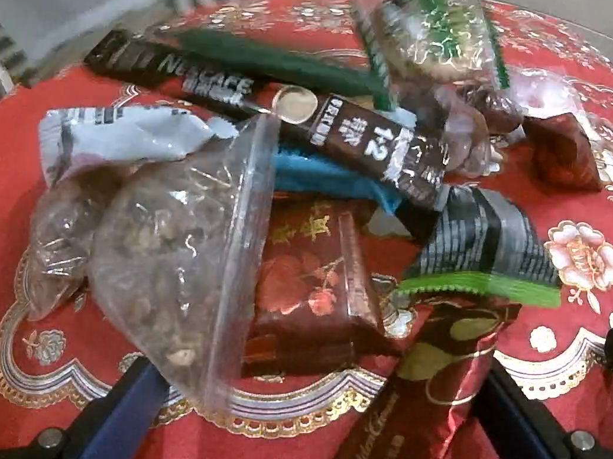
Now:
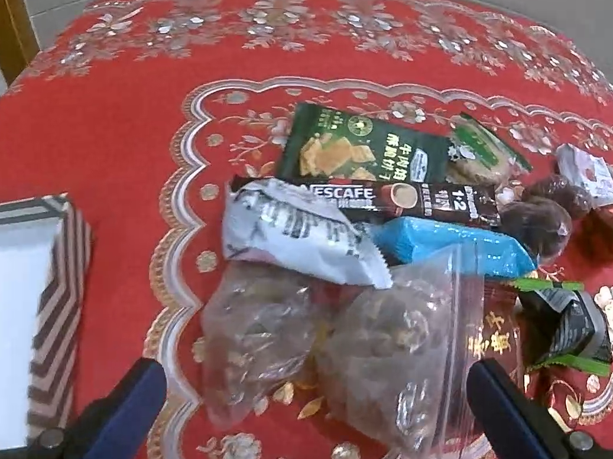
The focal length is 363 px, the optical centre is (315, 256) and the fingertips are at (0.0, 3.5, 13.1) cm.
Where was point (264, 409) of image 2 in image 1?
[78, 309]
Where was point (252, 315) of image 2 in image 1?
[49, 214]
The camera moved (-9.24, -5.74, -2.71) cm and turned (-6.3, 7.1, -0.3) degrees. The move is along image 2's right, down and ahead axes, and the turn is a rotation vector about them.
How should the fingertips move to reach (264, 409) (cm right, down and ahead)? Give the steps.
In image 1: (78, 309)
Lens distortion: too large to triangulate
Depth by eye ≈ 14.4 cm
Right of the camera ≈ -2.1 cm
Down from the camera ≈ 6.5 cm
From the fingertips = (right, down, depth) − fingertips = (-2.1, 6.5, 14.4) − (0.0, 3.5, 13.1) = (-2.1, 3.0, 1.3) cm
Would closing now pinch that exact spot? no
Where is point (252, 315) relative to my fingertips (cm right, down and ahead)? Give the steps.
In image 1: (49, 214)
Lens distortion: too large to triangulate
Depth by eye ≈ 13.6 cm
Right of the camera = (x − centre x) × depth ÷ focal length = (252 − 315) × 13.6 ÷ 363 = -2.4 cm
Down from the camera = (y − centre y) × depth ÷ focal length = (315 − 256) × 13.6 ÷ 363 = 2.2 cm
From the fingertips = (right, down, depth) − fingertips = (-2.4, 2.2, 13.6) − (0.0, 3.5, 13.1) = (-2.4, -1.3, 0.5) cm
Would closing now pinch that exact spot? maybe
